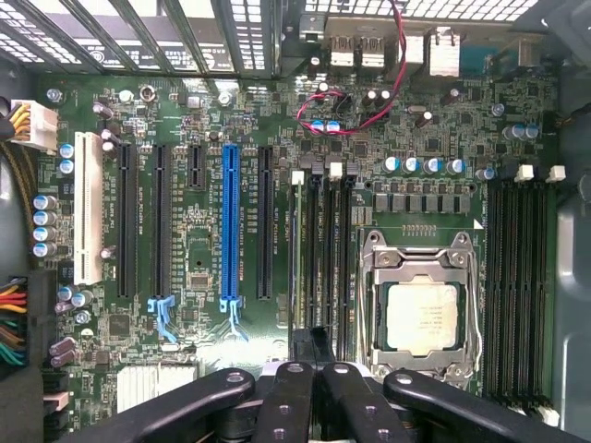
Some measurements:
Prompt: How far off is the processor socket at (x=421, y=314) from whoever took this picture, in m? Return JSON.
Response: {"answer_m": 0.221}

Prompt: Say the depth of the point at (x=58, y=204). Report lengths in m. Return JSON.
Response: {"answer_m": 0.214}

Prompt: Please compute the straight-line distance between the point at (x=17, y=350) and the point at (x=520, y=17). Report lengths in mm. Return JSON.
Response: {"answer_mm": 315}

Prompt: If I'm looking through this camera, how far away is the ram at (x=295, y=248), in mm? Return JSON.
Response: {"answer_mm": 219}

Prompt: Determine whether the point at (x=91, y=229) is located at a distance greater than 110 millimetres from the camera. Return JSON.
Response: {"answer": true}

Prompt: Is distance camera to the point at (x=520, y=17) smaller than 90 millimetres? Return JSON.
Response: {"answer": false}

